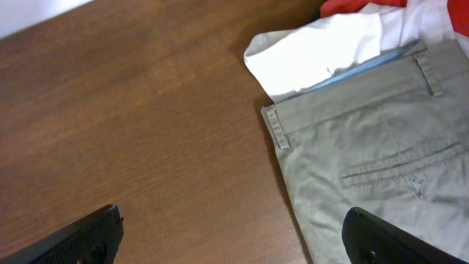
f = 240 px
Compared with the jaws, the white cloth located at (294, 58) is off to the right.
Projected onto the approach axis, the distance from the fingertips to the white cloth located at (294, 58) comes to eight inches.
